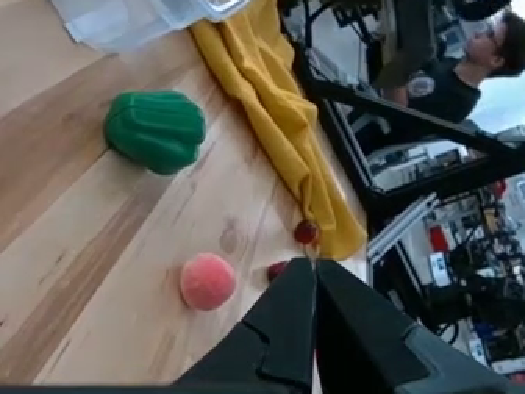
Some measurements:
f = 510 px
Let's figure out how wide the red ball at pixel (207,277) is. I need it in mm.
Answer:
33mm
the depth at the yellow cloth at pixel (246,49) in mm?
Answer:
505mm
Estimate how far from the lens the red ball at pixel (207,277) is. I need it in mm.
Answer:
302mm
